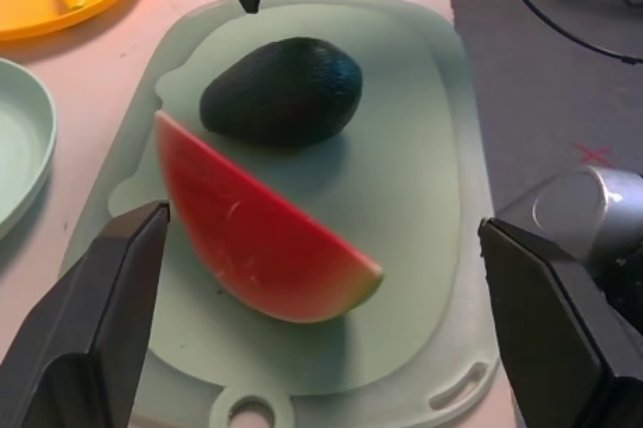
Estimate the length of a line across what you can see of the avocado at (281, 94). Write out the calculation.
Actual size ≈ 5.7 cm
Endpoints: (281, 41), (281, 145)
Size in pixels = 145 - 41 = 104 px
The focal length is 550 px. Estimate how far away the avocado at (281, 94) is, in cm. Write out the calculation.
Depth = focal length * actual size / size in pixels = 550 * 5.7 / 104 = 30.1 cm
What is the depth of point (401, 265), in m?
0.27
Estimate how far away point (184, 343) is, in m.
0.24
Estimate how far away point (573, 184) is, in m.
0.49
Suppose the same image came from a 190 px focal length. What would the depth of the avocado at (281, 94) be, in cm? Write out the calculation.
Depth = focal length * actual size / size in pixels = 190 * 5.7 / 104 = 10.4 cm
